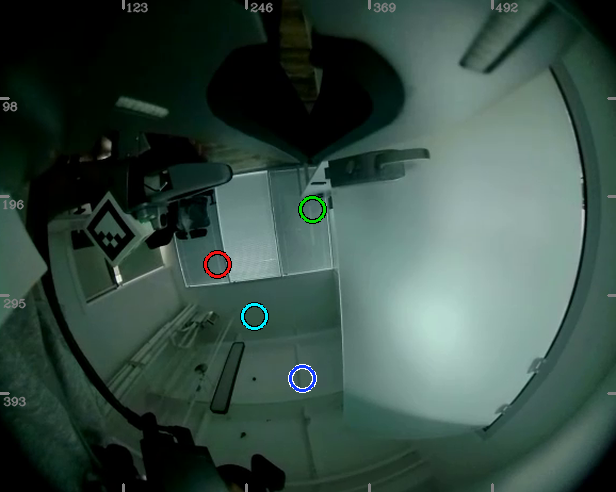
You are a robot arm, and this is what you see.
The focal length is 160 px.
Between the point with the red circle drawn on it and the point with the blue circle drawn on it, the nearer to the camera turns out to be the point with the blue circle drawn on it.
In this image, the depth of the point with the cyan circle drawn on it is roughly 11 ft.
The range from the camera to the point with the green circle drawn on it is 11 ft.
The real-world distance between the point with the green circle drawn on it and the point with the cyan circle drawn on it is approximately 9 ft.
